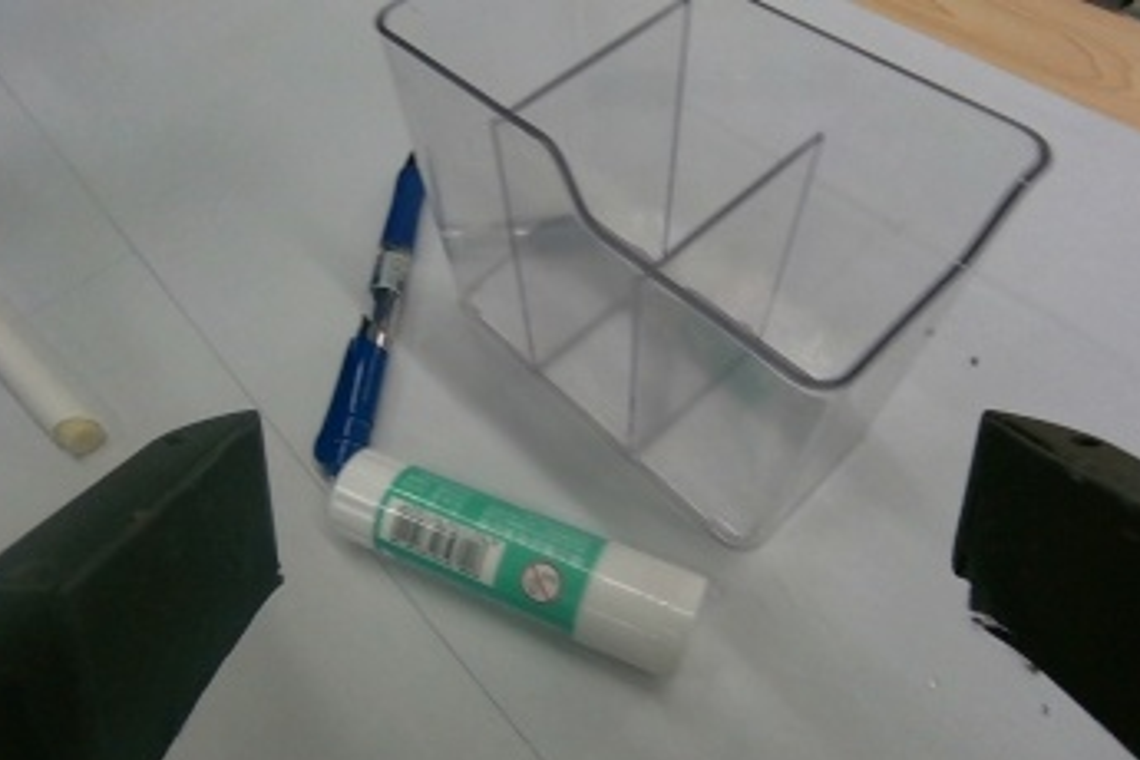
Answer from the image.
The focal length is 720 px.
will need to grip the glue stick at [599, 589], how wide is it
[millimetres]
Answer: 22 mm
Tell me which of the glue stick at [599, 589] and the blue pen sits nearer to the lens.
Answer: The glue stick
Estimate the real-world distance between the blue pen at [345, 431] and the organizer at [715, 335]. [millimetres]
Answer: 124 mm
How long do you think the glue stick at [599, 589] is (millimetres)?
Answer: 96 mm
If I'm looking through this camera, how far away is the organizer (millimetres)?
Answer: 130 mm
